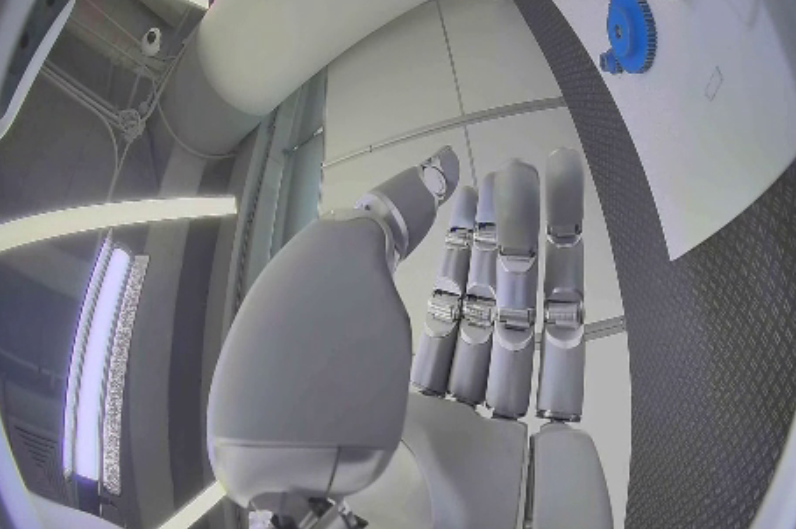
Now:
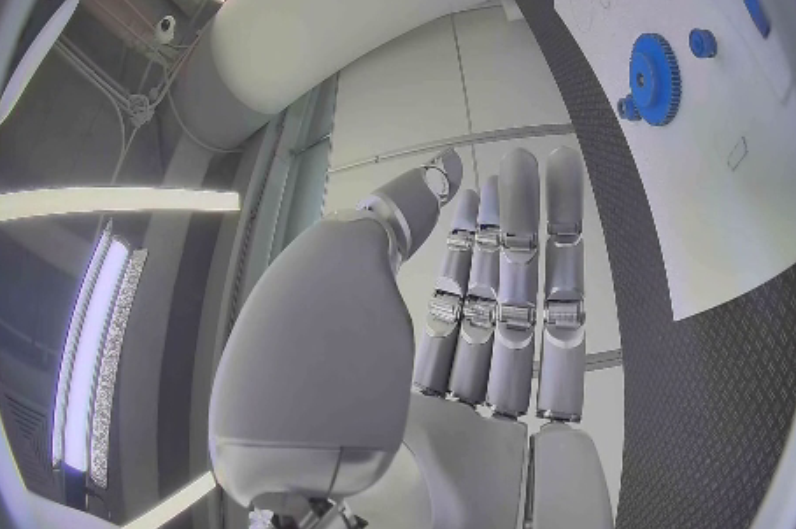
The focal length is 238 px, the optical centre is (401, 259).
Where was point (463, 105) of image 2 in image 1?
[453, 88]
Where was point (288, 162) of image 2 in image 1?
[282, 161]
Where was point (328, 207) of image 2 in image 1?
[324, 204]
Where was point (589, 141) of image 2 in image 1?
[577, 102]
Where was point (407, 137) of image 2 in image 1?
[399, 124]
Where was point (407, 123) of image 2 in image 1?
[398, 110]
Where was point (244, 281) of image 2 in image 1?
[245, 284]
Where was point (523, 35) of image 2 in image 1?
[509, 14]
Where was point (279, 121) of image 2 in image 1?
[270, 122]
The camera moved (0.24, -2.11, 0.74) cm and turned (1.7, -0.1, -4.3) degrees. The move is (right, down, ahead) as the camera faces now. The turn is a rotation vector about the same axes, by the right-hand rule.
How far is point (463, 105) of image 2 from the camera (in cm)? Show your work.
In image 1: (453, 88)
Lens distortion: too large to triangulate
Depth ~ 123.0 cm
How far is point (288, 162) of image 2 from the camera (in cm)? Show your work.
In image 1: (282, 161)
Lens distortion: too large to triangulate
Depth ~ 182.7 cm
